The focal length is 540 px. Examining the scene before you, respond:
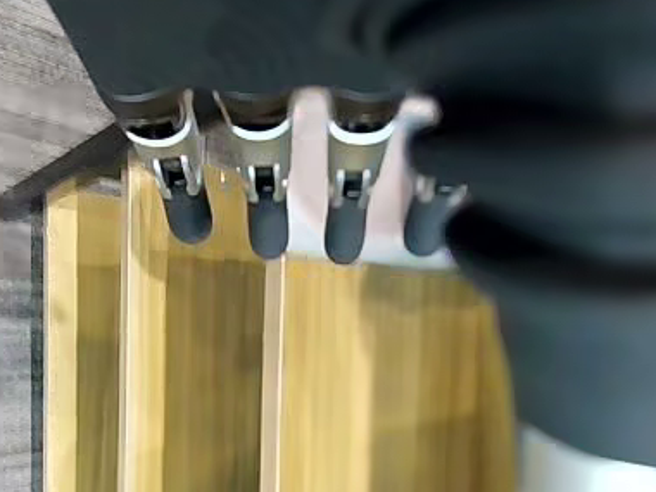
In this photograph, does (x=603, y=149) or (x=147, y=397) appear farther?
(x=147, y=397)

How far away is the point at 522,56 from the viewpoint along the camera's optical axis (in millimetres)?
53

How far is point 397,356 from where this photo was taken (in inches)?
13.97

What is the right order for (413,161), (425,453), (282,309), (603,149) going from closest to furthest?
(603,149) → (413,161) → (282,309) → (425,453)

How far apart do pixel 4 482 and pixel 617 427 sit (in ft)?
2.250

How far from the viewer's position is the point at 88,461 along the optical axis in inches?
21.20

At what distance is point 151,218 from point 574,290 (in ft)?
1.293

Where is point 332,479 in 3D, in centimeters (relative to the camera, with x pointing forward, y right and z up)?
(30.4, 0.3, -13.9)

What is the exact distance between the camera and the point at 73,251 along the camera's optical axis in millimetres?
560

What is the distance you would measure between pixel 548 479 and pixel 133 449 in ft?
1.237

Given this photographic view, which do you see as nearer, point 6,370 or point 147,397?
point 147,397

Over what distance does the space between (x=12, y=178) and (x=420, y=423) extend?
1.697 feet

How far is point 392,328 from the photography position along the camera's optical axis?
35.3cm

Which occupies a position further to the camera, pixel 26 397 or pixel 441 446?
pixel 26 397

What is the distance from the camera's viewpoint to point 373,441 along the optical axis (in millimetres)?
332

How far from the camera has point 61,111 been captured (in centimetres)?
65.9

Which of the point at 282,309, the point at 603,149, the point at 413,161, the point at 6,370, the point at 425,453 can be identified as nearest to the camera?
the point at 603,149

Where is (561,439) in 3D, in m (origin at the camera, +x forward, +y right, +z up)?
(0.074, 0.034, -0.028)

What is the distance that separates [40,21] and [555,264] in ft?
2.386

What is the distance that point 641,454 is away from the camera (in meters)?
0.068

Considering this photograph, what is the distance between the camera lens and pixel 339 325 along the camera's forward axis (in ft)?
1.050

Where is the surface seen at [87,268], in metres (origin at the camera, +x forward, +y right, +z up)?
(0.562, -0.244, -0.025)

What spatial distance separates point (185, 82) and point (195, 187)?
72mm
